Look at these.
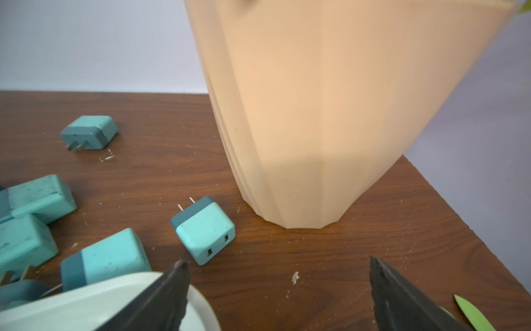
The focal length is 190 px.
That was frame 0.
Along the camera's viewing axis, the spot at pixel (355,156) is 4.7 in out.
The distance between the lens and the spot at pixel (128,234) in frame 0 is 6.3 in.
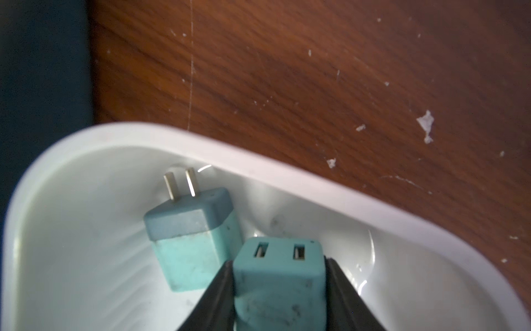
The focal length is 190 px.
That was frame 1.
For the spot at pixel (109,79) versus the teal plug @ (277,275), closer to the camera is the teal plug @ (277,275).
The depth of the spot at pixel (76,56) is 3.7 in.
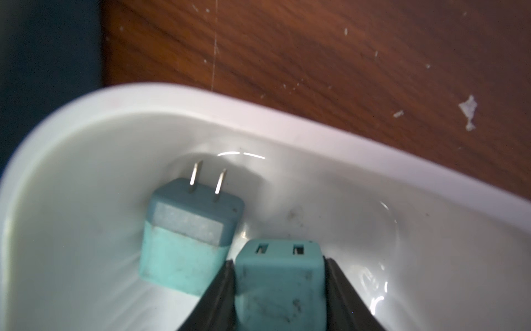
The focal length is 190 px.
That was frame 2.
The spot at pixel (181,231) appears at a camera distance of 3.2 in.
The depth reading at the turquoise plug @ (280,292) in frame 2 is 2.9 in.
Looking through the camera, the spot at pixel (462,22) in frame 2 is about 3.4 in away.
